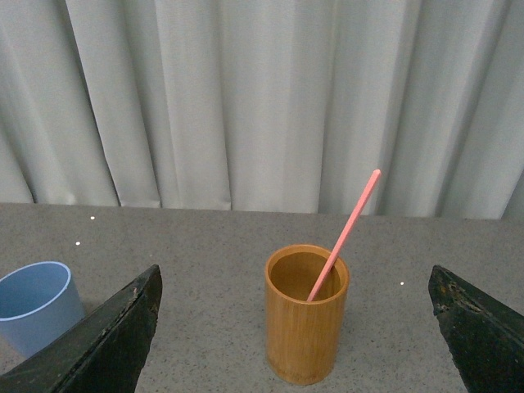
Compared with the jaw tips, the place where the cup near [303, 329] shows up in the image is lower.
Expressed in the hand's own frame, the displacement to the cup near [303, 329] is 1.2 in right, 7.2 in down and 4.9 in forward.
